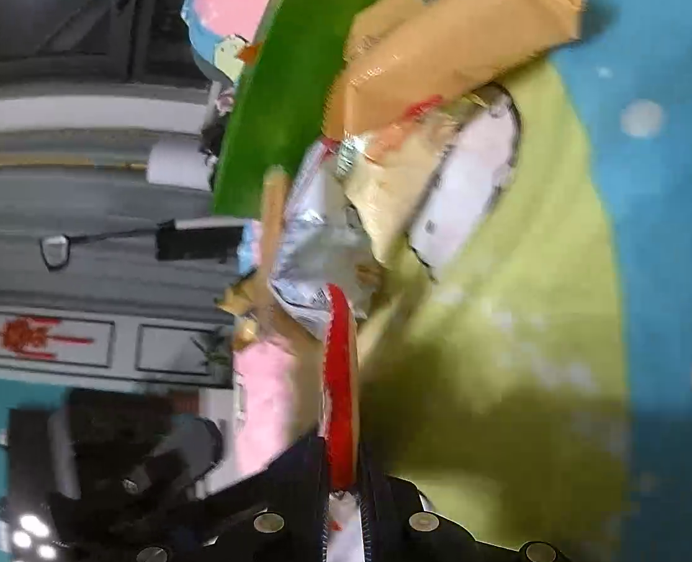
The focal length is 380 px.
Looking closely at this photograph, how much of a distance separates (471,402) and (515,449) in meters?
0.021

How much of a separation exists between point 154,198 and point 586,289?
5.292 feet

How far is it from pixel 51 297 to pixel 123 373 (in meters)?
0.713

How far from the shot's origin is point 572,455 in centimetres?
6.5

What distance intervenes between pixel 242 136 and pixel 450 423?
209 mm

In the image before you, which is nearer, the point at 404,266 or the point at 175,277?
the point at 404,266

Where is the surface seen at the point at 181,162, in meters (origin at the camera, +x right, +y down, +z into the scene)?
(-0.492, -0.379, 1.061)

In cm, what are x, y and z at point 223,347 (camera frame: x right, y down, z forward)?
(-79.0, 41.2, 234.4)

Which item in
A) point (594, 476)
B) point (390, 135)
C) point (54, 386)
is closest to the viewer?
point (594, 476)

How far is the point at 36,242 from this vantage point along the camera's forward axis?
147.5 centimetres

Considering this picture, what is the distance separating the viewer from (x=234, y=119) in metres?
0.213

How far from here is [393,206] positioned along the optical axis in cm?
15.1

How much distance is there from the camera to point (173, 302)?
218.0cm

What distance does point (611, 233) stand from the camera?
0.069 meters

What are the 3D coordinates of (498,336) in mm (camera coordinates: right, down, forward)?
(41, 14, 97)

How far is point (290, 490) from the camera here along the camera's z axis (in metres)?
0.079

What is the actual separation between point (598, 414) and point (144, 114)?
1508mm

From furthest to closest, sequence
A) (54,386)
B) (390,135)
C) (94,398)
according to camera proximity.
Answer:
(54,386) → (94,398) → (390,135)

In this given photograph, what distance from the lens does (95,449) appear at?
0.526 ft

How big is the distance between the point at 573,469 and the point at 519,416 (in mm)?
21

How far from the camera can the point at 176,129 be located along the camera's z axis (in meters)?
1.265

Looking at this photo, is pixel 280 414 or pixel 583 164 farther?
pixel 280 414

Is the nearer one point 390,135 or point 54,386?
point 390,135
